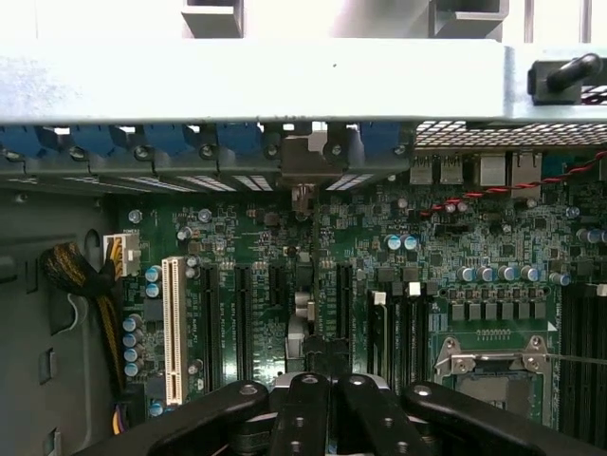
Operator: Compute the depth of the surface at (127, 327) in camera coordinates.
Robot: 0.219 m
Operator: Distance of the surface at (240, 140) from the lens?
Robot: 0.106 m
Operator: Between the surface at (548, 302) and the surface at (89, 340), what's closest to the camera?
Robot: The surface at (89, 340)
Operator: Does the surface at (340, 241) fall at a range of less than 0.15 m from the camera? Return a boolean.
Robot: False
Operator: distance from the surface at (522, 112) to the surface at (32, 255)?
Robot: 0.185 m
